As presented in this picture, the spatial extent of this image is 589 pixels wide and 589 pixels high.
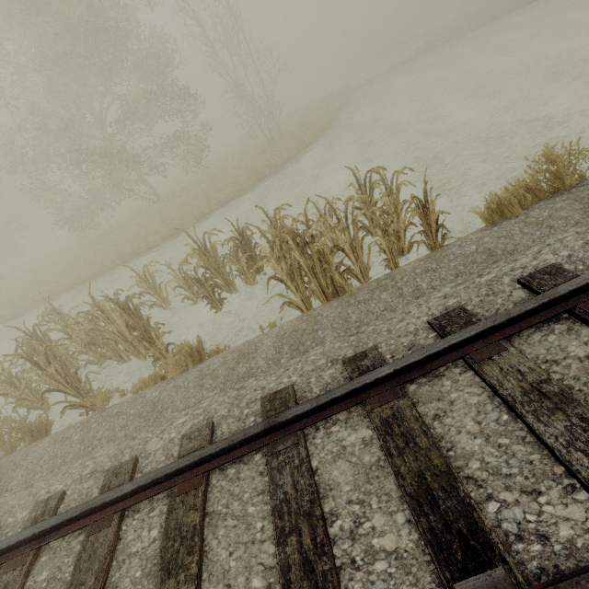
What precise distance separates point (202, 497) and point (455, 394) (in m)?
2.38

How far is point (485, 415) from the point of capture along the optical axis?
2250 mm

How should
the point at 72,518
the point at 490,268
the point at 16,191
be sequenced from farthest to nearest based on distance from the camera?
the point at 16,191 → the point at 490,268 → the point at 72,518

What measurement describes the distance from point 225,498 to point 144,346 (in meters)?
3.45

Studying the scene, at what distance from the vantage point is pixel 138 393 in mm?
4891

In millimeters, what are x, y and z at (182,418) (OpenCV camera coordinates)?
(-1388, 1537, 3656)

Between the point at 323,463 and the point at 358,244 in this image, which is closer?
the point at 323,463

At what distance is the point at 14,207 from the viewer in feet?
90.5

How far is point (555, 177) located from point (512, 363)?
11.8 feet

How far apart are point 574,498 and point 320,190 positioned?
10675 mm

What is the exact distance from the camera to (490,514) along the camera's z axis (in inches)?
71.6

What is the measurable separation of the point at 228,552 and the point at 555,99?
12.9 meters

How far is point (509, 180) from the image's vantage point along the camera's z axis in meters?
6.35

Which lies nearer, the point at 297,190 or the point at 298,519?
the point at 298,519

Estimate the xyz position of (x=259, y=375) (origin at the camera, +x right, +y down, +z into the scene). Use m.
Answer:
(-0.45, 1.04, 3.76)

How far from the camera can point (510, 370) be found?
2371 mm

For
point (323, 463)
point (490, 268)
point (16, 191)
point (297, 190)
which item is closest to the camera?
point (323, 463)

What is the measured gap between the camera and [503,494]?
186 centimetres

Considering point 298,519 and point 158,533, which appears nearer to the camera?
point 298,519

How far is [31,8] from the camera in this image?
13.6 metres

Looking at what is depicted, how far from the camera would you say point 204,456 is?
2.75 m

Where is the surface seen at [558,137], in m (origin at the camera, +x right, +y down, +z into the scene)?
(6.17, -3.67, 6.89)
